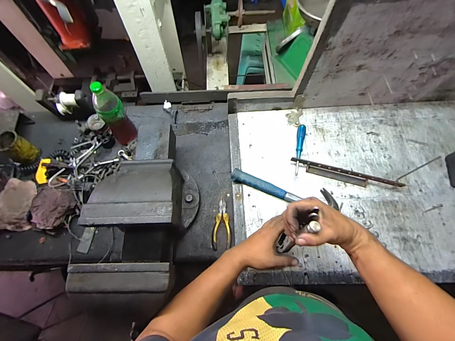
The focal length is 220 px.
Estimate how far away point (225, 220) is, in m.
0.693
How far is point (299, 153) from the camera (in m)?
0.729
